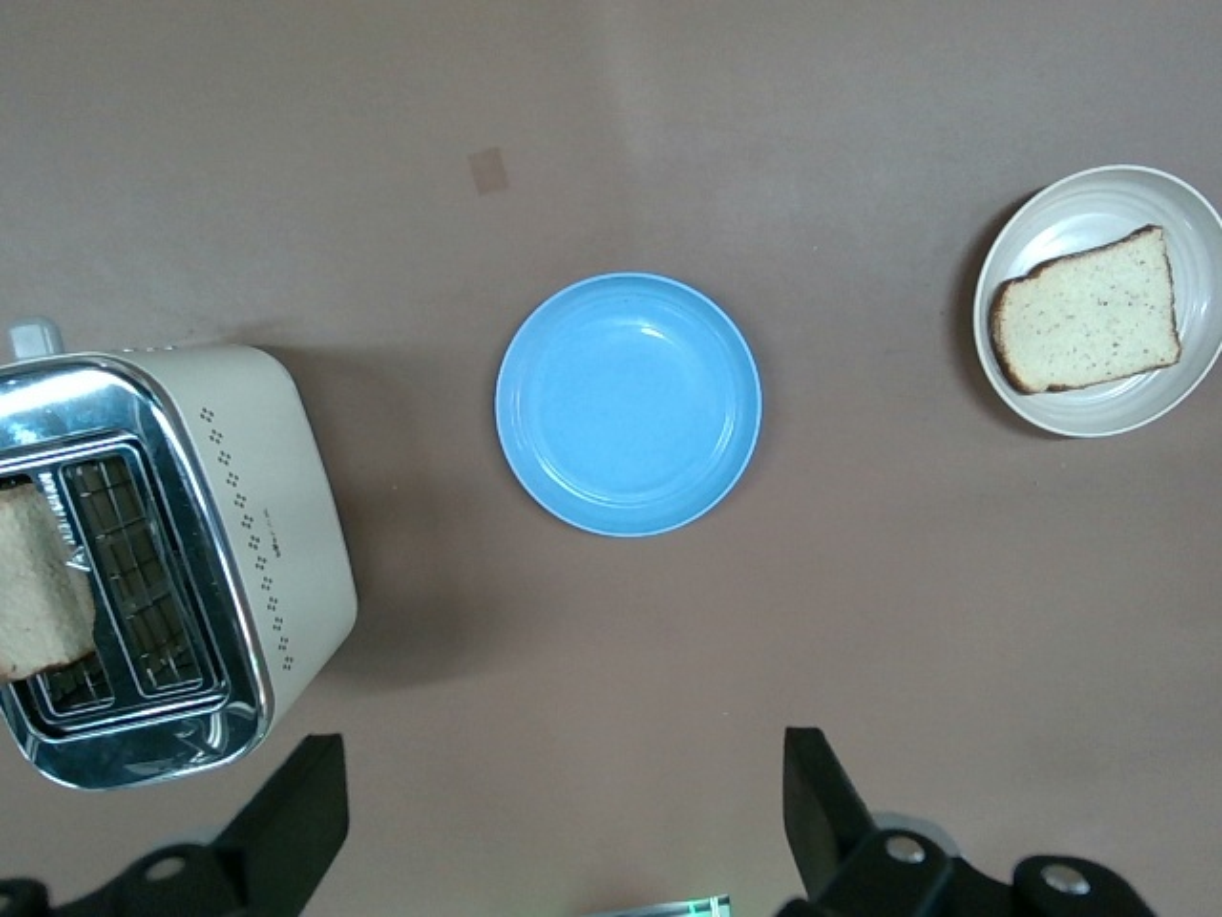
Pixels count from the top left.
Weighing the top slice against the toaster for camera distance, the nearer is the toaster.
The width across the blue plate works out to 0.20 m.
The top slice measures 0.10 m across.
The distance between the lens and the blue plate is 0.57 m.
